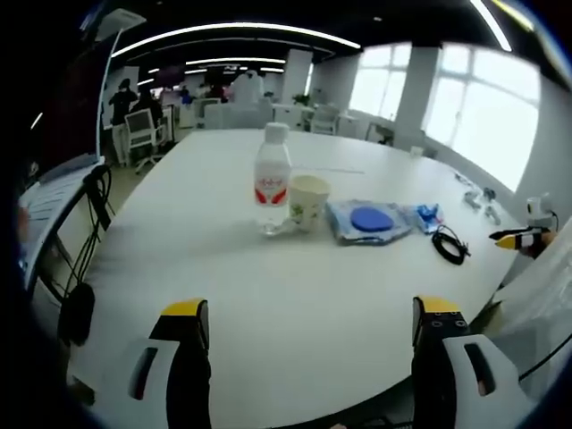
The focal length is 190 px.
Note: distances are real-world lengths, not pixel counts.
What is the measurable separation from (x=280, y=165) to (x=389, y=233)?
25.8cm

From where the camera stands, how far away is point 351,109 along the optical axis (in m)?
3.725

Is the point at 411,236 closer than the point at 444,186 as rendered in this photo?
Yes

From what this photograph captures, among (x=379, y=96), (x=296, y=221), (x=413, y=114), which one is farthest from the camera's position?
(x=379, y=96)

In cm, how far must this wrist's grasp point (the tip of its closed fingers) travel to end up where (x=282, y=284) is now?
13.0

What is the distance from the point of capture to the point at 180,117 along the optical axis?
327.4 centimetres

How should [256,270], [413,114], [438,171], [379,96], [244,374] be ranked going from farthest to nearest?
[379,96], [413,114], [438,171], [256,270], [244,374]

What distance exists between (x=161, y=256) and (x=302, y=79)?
5.888 meters

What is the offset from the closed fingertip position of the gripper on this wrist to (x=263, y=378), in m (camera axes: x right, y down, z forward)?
(-0.039, 0.112, 0.018)

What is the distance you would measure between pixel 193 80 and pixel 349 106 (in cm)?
354.0

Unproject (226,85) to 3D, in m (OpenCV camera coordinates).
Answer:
(-1.296, -2.268, 2.396)

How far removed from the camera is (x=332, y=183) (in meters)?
0.526

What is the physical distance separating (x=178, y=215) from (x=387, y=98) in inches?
151.27

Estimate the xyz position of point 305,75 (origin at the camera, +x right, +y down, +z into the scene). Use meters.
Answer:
(0.040, -4.228, 4.362)

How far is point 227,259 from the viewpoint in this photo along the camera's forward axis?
262 millimetres

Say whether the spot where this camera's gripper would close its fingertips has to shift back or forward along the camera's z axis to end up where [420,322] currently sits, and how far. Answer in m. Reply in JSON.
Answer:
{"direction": "back", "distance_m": 0.047}

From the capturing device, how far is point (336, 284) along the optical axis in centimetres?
25.8

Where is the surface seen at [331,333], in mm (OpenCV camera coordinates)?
(33, 135, 197)

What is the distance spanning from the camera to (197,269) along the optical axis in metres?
0.235

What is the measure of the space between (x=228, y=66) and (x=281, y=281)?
3.541m

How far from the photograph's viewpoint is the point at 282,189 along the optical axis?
0.885 feet

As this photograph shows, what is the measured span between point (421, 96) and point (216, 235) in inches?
129.02

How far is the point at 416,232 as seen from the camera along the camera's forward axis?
15.71 inches

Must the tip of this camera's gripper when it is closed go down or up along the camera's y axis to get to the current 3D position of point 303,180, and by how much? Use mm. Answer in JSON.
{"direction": "up", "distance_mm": 121}

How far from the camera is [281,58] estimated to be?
408.1cm

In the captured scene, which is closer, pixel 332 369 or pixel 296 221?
pixel 332 369

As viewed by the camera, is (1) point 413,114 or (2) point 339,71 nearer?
(1) point 413,114
